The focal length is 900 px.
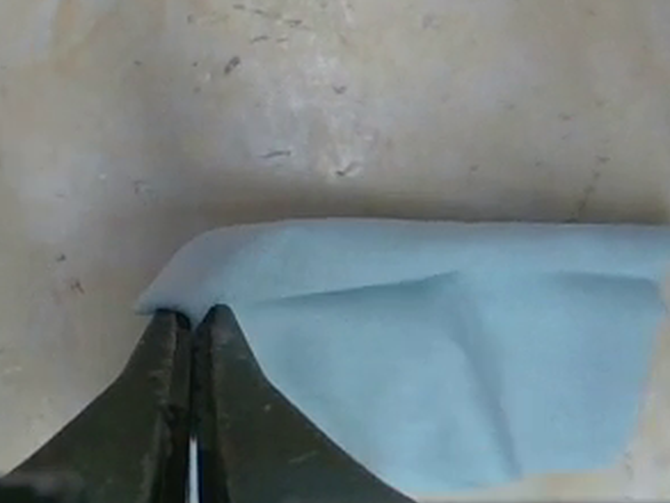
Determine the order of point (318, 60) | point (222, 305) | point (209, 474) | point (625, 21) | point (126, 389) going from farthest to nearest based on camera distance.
point (625, 21)
point (318, 60)
point (222, 305)
point (126, 389)
point (209, 474)

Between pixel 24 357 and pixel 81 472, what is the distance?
9.3 centimetres

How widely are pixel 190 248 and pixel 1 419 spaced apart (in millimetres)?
49

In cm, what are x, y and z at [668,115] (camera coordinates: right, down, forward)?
(7.2, -3.0, 20.7)

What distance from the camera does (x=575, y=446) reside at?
216mm

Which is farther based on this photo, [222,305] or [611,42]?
[611,42]

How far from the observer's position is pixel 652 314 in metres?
0.215

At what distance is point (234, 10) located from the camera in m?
0.164

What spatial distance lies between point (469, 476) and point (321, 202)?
0.072 m

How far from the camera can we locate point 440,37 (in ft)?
0.596

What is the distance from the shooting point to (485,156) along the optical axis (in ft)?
0.630

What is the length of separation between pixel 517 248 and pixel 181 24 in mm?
84

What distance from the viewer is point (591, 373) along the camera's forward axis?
0.212m

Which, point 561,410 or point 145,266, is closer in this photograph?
point 145,266

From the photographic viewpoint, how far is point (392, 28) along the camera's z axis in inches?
6.97

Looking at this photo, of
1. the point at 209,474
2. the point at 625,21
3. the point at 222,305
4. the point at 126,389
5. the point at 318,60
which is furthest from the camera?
the point at 625,21

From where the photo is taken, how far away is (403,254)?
0.597 ft

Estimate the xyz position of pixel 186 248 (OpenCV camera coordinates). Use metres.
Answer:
(-0.029, -0.001, 0.171)

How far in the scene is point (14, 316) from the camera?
16.2 cm

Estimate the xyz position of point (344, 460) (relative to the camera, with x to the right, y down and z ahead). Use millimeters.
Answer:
(1, 19, 84)

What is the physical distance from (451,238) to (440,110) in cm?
2.6

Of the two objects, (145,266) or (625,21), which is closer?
(145,266)

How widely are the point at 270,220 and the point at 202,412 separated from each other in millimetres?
81
